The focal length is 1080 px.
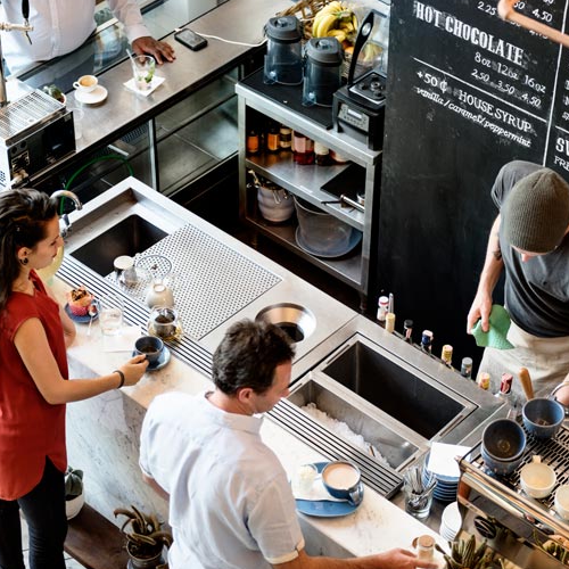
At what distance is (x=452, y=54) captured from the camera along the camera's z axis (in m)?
4.17

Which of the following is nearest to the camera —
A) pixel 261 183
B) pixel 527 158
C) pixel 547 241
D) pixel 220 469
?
pixel 220 469

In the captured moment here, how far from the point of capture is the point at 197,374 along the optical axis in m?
3.52

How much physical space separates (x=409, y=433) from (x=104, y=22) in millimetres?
3049

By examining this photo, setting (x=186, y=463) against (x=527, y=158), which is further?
(x=527, y=158)

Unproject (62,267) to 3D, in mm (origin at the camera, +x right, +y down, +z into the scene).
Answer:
(-822, -61, 3978)

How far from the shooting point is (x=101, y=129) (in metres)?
4.87

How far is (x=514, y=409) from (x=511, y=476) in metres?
0.48

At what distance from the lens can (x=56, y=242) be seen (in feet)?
10.3

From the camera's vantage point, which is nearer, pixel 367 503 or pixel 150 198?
pixel 367 503

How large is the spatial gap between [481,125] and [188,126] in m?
1.89

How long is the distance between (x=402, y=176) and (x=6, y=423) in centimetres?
213

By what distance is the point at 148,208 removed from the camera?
432 cm

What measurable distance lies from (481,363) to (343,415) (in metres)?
0.80

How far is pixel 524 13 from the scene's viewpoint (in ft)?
12.7

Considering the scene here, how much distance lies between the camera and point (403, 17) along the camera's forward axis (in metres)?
4.25

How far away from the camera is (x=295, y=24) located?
4.97 m

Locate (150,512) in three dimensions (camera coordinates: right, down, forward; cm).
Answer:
(-48, 82, 387)

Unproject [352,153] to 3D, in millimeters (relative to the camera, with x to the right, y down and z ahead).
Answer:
(304, -590, 4823)

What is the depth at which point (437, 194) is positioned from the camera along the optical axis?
4572 mm

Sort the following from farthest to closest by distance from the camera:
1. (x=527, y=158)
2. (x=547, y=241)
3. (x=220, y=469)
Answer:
(x=527, y=158), (x=547, y=241), (x=220, y=469)

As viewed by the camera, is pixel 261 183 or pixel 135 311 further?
pixel 261 183

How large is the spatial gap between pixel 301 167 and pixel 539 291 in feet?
6.14
